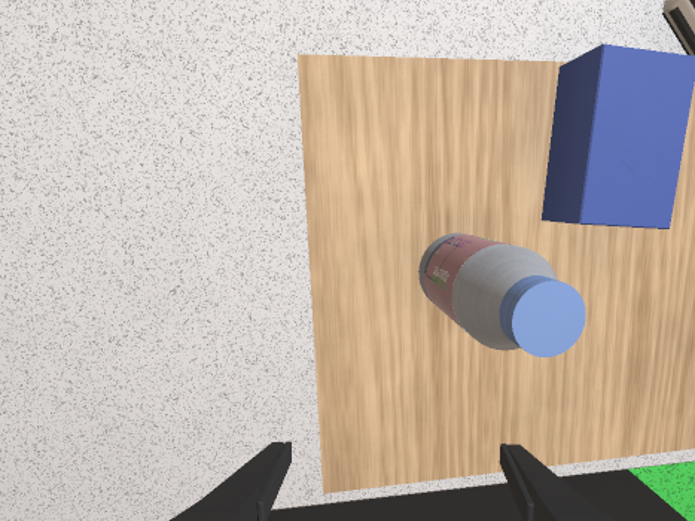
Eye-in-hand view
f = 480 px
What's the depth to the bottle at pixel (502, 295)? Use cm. About 18.7 cm.
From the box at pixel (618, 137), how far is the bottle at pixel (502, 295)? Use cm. Roughly 12.5 cm in a straight line.
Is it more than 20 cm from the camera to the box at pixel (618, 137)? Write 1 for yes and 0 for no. 1
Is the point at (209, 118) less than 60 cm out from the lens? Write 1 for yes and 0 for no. 1
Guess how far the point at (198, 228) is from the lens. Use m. Looks like 0.281 m.
